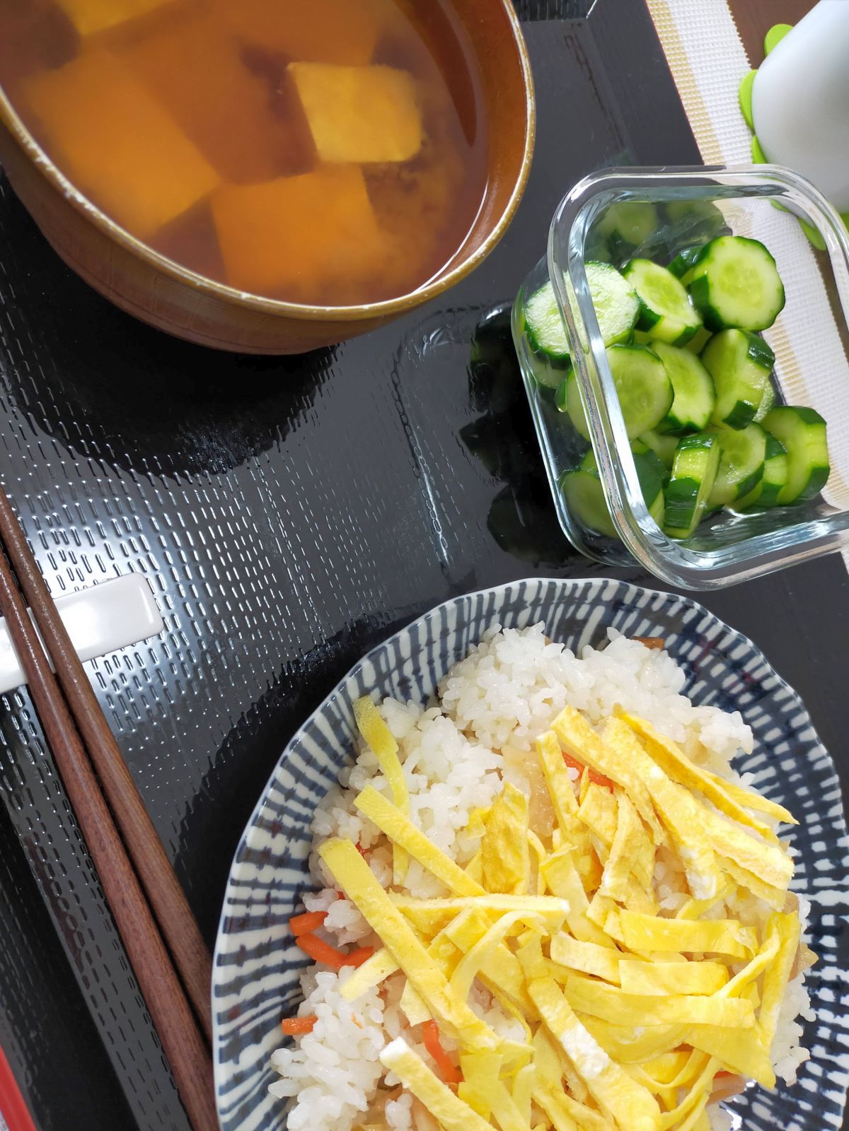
Query: What is the distance between the camera and the sliced carrot strip at (331,953) (millimetres)?
Result: 280 millimetres
Query: Does a 60 millimetres opening suffice to grasp the sliced cucumber at (630,388) across its width?
Result: Yep
Query: How wide does the sliced carrot strip at (331,953) measure (millimetres)?
Result: 4 millimetres
Query: Please give distance of the sliced cucumber at (630,388) from the sliced carrot strip at (331,953). Report lengths in millimetres.
Result: 139 millimetres
